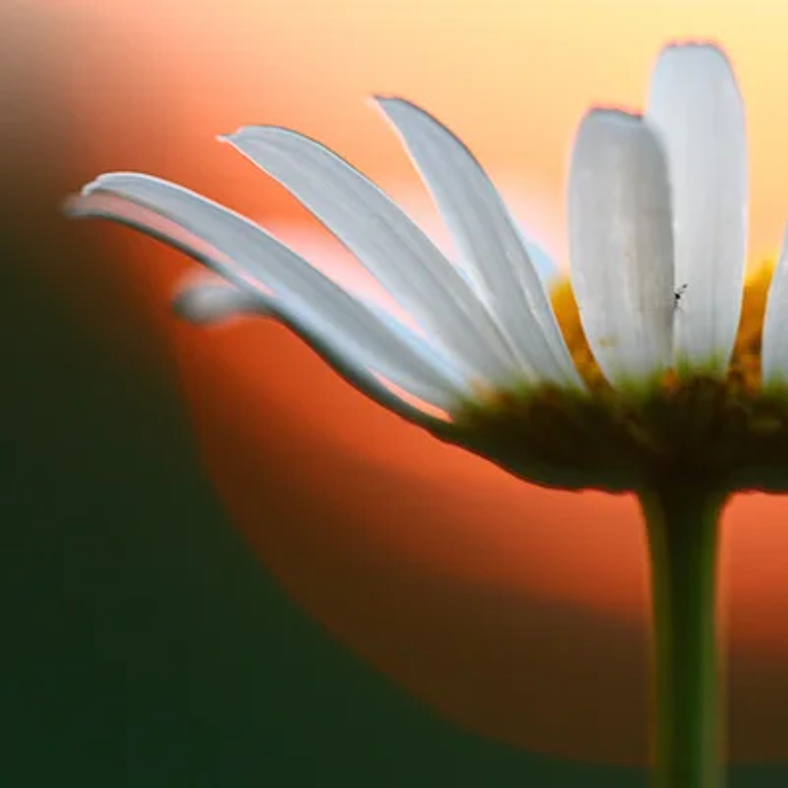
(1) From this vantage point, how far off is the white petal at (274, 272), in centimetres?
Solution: I'd say 8.3 centimetres.
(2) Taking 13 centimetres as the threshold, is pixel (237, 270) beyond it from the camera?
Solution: No.
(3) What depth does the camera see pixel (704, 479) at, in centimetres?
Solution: Somewhere near 8.3 centimetres.
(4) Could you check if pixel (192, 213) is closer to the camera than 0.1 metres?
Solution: Yes.
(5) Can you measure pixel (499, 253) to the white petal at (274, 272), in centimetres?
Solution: They're about 0.8 centimetres apart.
